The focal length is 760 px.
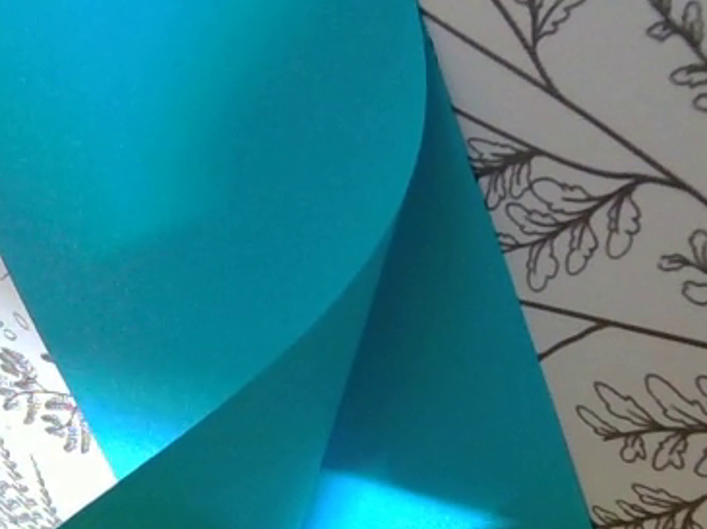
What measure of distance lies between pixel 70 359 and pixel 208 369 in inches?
1.88

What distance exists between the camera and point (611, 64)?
0.06 metres

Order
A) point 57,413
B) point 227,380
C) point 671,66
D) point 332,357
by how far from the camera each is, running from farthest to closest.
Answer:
point 57,413
point 227,380
point 332,357
point 671,66

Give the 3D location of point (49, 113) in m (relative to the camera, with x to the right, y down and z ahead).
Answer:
(-0.045, -0.022, 0.112)

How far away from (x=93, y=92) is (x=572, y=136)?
0.07 metres

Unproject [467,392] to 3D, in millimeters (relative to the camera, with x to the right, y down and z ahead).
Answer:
(12, 14, 79)

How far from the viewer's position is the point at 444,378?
80mm

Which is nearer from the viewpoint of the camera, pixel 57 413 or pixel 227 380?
pixel 227 380

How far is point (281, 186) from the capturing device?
86mm

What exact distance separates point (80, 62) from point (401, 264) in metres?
0.06

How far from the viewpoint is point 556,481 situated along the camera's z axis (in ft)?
0.25

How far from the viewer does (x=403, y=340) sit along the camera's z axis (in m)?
0.08

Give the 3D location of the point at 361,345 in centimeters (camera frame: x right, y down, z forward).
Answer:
(0.1, 0.9, 8.6)

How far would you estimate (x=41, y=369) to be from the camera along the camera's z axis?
0.531 ft

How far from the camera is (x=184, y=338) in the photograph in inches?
4.37

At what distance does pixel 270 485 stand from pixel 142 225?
0.136ft

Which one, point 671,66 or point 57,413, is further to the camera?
point 57,413

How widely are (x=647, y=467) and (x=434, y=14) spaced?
4.6cm

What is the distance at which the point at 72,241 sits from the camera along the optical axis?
12.3 centimetres

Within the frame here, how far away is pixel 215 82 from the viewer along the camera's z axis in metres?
0.09

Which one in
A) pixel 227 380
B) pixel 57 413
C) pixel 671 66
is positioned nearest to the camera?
pixel 671 66

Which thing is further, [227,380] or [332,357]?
[227,380]
